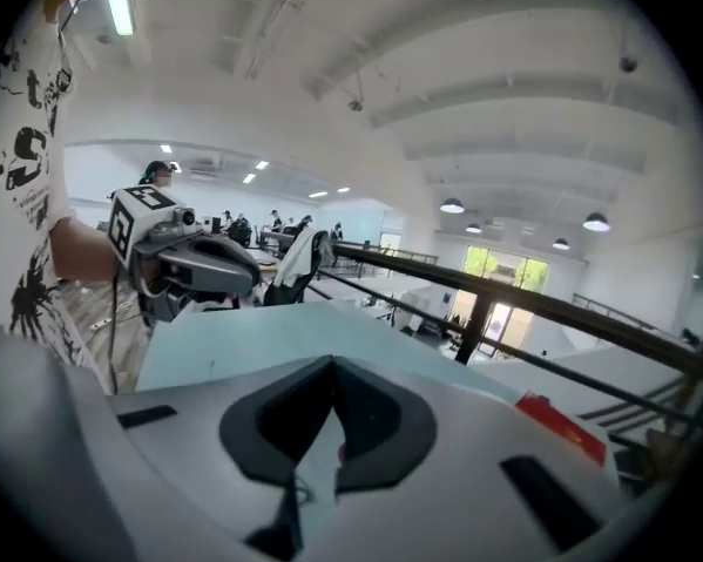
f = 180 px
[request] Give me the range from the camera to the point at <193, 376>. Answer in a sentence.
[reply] It's roughly 0.27 m from the lens.
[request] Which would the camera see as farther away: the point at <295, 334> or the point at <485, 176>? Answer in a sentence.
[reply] The farther one is the point at <485, 176>.
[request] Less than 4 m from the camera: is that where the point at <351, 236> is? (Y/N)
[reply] N
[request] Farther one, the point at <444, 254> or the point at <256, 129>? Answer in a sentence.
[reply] The point at <444, 254> is more distant.
